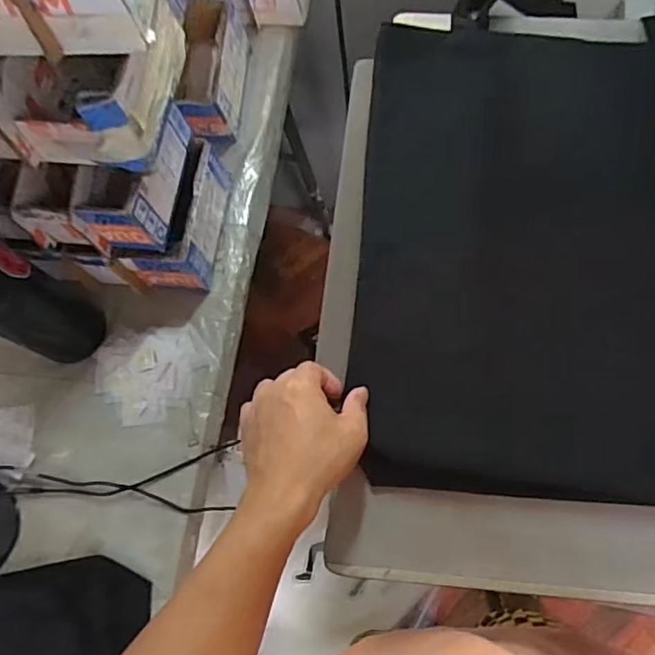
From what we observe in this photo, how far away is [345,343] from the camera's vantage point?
20.07 inches

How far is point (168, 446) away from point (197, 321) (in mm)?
151

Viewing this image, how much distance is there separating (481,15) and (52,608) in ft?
2.525

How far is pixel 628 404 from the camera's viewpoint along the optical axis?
1.422ft

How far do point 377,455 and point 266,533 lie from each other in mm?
146

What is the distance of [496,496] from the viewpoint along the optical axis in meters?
0.459

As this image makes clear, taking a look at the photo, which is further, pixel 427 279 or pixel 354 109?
pixel 354 109

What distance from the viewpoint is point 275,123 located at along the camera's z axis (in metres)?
0.803

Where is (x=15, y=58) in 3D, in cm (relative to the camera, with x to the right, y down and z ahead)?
(-26.5, -23.2, 56.5)

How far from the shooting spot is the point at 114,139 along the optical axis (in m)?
0.542

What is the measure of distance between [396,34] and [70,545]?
0.651 meters

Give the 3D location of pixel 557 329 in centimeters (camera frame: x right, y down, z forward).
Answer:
(20.8, 0.2, 47.3)

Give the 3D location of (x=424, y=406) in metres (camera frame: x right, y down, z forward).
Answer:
(0.090, 0.072, 0.489)

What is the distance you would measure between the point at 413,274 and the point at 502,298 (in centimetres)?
8.4

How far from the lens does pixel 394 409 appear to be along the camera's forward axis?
491 mm

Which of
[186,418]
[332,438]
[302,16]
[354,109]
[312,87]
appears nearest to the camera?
[332,438]

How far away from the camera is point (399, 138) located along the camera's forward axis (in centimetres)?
55.9

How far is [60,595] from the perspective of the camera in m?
0.600

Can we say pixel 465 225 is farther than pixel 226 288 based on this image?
No

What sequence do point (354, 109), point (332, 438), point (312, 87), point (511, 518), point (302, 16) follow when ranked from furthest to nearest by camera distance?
point (312, 87) → point (302, 16) → point (354, 109) → point (511, 518) → point (332, 438)

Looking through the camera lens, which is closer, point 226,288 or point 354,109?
point 354,109

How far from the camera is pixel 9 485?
0.680 metres

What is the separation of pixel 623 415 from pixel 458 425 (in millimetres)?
142
